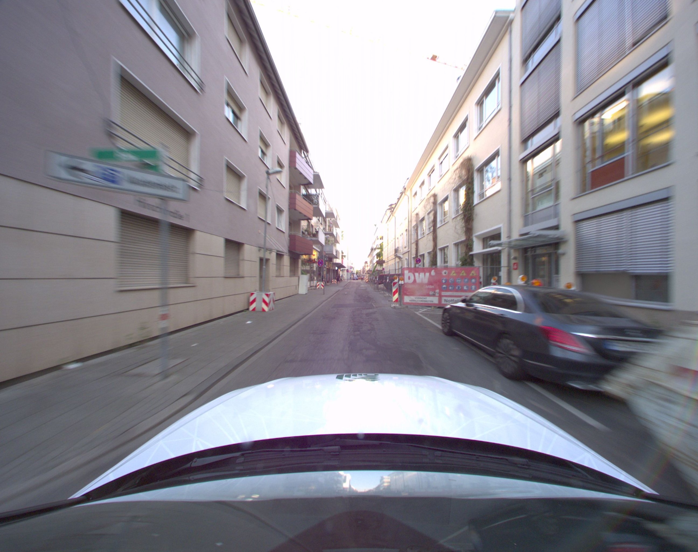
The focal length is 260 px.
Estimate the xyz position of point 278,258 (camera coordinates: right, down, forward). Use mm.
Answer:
(-4626, -951, 15926)

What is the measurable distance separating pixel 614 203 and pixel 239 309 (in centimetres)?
1242

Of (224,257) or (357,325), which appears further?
(224,257)

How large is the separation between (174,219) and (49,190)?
2.68 m

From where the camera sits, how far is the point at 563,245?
878cm

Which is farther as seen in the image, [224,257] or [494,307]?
[224,257]

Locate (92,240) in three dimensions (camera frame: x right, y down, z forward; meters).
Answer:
(-4.57, -0.58, 4.57)

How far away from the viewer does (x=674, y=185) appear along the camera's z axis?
5.67 meters

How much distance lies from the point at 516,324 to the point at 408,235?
32331 mm

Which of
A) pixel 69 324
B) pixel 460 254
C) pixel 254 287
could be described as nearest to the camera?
pixel 69 324

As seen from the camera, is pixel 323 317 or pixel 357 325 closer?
pixel 357 325

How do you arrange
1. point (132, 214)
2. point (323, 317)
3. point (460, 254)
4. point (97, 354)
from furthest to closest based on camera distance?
point (460, 254) → point (323, 317) → point (132, 214) → point (97, 354)

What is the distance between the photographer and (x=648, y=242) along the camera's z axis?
20.6 feet

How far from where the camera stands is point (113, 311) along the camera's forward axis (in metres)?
4.95

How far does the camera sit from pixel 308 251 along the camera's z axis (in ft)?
64.0

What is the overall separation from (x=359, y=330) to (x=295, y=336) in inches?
71.1

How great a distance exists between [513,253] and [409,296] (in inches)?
193

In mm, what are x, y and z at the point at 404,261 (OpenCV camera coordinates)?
(7472, -1925, 38664)

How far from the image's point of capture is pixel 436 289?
12087 mm

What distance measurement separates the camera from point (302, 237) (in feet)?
71.9

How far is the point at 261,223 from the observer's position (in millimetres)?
12462

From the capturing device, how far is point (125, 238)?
5444 millimetres

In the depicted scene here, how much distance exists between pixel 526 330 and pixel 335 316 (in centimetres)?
740
